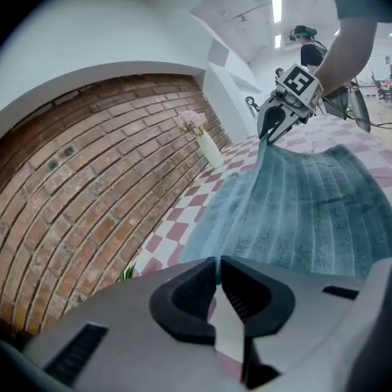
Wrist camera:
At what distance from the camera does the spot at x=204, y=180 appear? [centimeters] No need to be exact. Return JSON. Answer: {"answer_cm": 56}
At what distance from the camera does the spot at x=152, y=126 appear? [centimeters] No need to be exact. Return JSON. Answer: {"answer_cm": 53}
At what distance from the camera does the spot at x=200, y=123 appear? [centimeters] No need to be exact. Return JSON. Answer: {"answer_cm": 41}
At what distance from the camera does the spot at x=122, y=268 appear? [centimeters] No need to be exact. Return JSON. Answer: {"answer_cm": 37}
